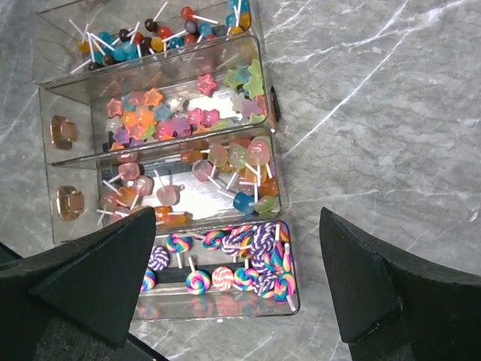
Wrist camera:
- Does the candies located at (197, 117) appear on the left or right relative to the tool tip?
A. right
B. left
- B
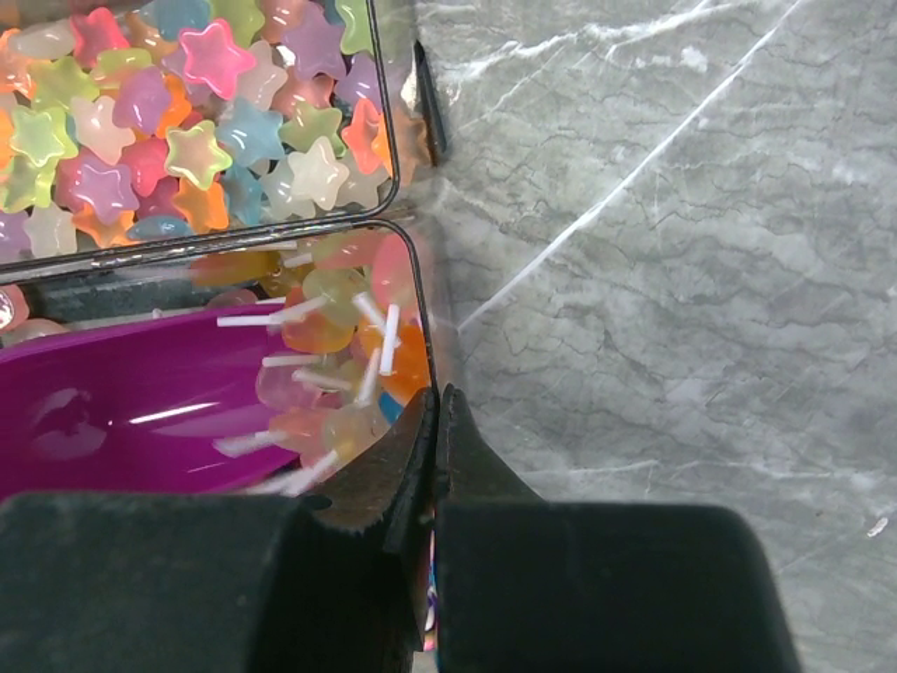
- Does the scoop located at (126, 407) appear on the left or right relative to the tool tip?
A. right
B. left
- B
